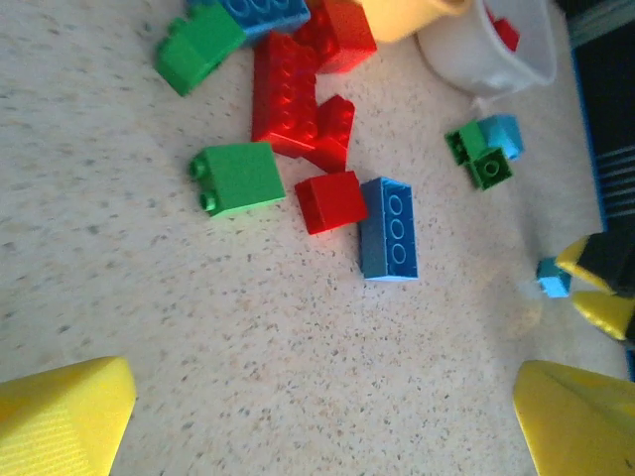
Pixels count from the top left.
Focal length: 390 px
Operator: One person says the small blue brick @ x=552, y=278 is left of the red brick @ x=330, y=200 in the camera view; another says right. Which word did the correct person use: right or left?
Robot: Right.
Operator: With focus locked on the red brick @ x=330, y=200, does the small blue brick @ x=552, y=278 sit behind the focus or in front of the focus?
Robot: Behind the focus.
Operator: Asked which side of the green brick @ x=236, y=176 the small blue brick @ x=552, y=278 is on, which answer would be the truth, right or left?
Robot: Right.
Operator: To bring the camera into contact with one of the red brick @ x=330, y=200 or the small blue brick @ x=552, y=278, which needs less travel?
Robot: The red brick.
